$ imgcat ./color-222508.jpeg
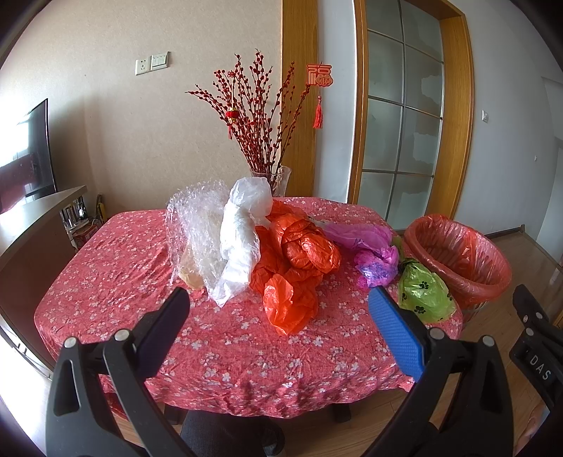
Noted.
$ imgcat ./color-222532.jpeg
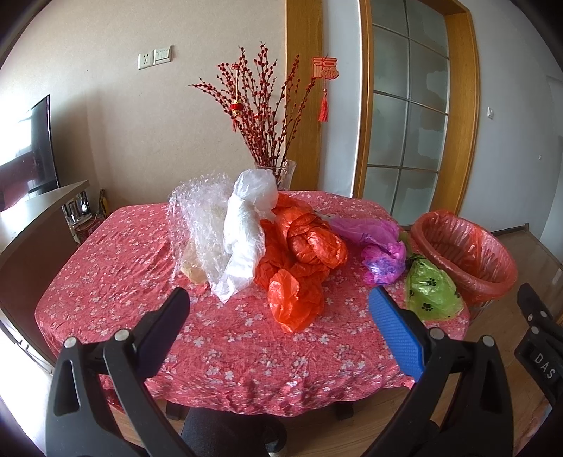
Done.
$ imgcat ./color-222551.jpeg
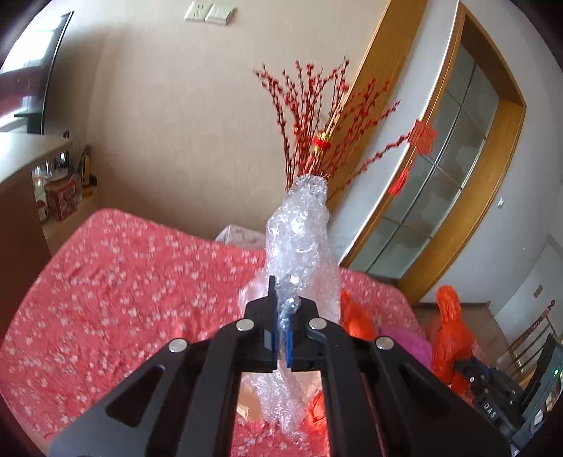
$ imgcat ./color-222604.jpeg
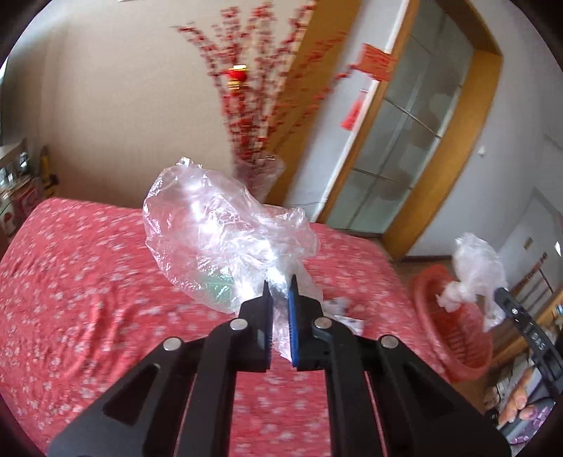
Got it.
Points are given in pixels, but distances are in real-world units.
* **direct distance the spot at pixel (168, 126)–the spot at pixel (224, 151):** 9 in
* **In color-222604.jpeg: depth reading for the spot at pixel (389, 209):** 64 in
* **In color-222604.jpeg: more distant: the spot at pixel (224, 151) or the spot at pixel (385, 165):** the spot at pixel (385, 165)
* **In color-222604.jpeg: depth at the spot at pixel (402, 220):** 63 in
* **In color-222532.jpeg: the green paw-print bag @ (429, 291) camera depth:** 9 in
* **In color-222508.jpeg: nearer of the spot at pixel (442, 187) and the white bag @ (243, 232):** the white bag @ (243, 232)
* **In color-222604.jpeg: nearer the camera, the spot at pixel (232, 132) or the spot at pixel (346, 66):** the spot at pixel (232, 132)
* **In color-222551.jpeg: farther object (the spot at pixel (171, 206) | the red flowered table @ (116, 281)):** the spot at pixel (171, 206)
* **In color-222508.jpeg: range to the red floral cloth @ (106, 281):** 10 in
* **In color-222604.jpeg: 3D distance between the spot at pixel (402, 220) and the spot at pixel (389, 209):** 6 in
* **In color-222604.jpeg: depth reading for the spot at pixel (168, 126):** 25 in
